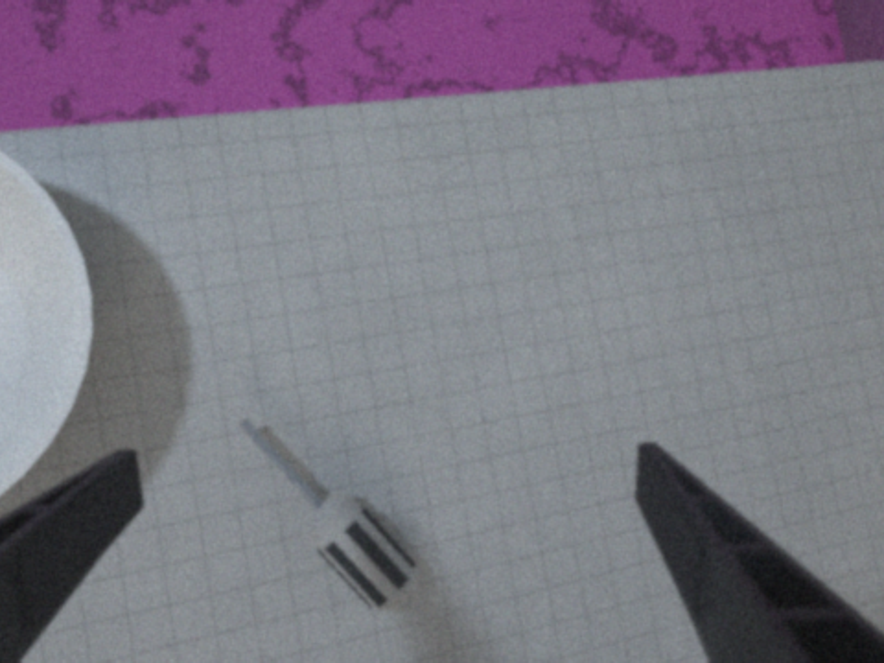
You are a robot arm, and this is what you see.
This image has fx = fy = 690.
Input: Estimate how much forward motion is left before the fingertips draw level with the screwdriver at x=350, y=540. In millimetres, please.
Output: 70 millimetres
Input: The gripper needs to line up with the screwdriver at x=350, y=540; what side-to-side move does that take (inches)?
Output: 0.8 inches left
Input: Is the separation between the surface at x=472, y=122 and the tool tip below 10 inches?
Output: yes
